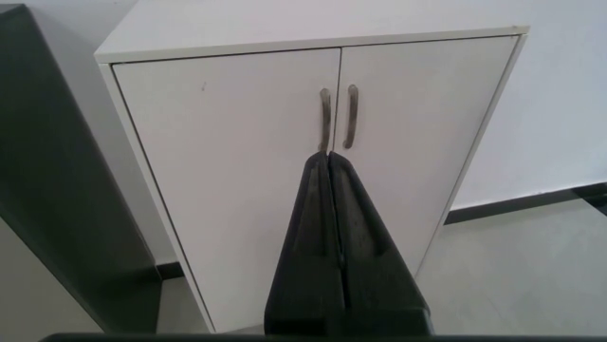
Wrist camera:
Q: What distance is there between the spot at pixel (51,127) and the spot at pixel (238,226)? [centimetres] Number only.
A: 32.2
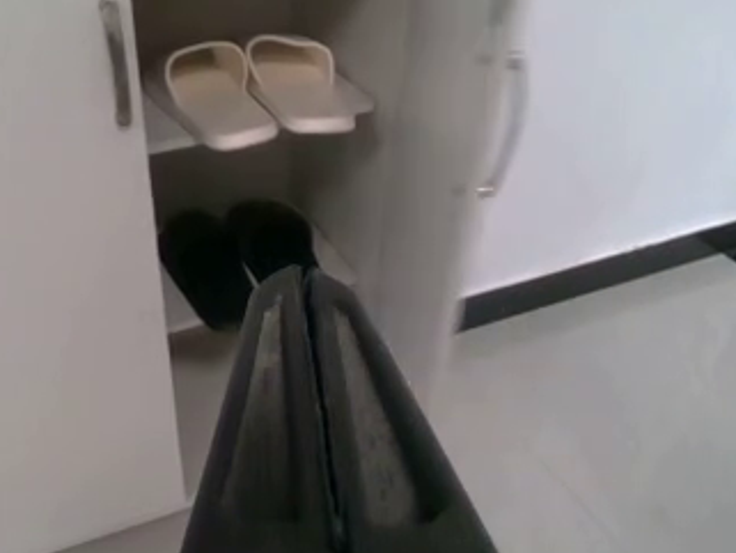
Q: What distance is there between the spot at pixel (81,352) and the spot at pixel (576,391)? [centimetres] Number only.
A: 81.5
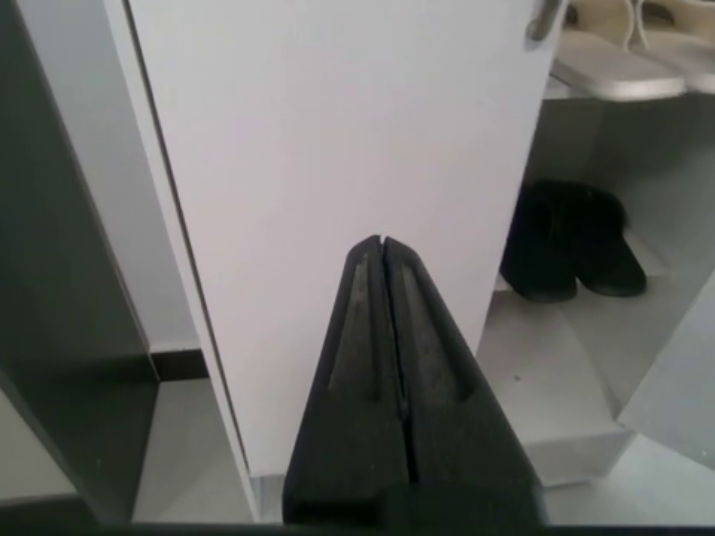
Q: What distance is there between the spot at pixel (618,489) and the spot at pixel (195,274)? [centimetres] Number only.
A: 65.4
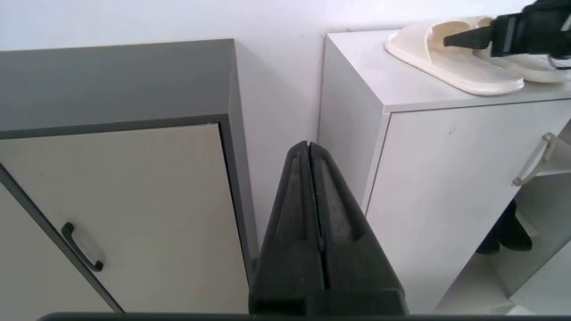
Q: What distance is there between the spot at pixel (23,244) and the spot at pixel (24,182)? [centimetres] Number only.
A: 14.8
